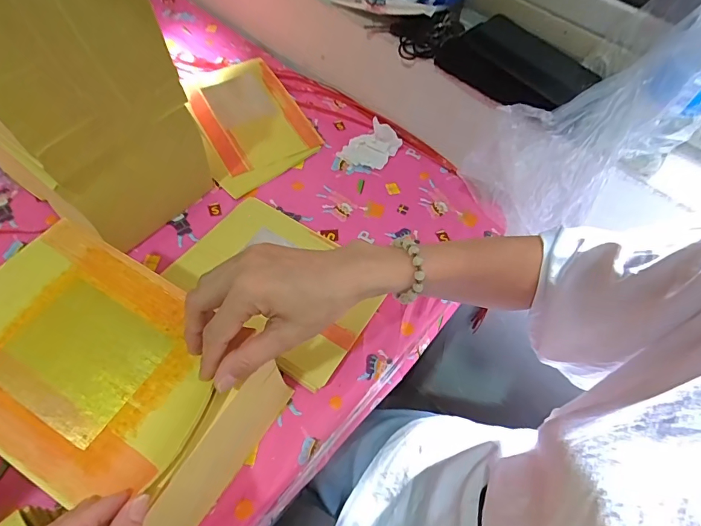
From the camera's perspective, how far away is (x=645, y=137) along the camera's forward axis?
1.500 ft

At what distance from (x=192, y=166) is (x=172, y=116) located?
7.9cm

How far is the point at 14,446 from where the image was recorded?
0.288 metres

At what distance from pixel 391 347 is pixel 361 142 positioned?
1.043 feet

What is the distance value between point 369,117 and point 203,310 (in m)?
0.483

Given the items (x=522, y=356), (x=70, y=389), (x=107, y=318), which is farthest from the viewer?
(x=522, y=356)

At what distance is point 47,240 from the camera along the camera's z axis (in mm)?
375

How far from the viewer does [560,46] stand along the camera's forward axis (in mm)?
547

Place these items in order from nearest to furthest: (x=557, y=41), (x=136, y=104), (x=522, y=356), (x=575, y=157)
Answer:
1. (x=136, y=104)
2. (x=575, y=157)
3. (x=557, y=41)
4. (x=522, y=356)

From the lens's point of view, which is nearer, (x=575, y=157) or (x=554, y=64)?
(x=575, y=157)

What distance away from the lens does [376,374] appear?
1.534ft

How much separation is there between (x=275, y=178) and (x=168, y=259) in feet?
0.619

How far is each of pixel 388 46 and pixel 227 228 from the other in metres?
0.346

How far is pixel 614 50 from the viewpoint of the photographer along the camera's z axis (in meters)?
0.485

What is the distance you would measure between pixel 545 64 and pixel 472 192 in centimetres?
20.1

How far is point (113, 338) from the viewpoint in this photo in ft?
1.094

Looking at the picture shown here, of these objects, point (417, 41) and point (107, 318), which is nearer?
point (107, 318)

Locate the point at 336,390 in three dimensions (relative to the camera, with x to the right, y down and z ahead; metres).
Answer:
(-0.014, 0.136, 0.452)

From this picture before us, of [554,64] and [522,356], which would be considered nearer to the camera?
[554,64]

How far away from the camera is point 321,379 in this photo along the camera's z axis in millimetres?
443

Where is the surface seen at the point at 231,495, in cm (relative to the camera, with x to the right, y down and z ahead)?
(-11.1, 21.7, 39.6)

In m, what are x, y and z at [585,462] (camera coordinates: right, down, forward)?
(0.133, 0.113, 0.239)

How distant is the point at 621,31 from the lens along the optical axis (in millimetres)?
479
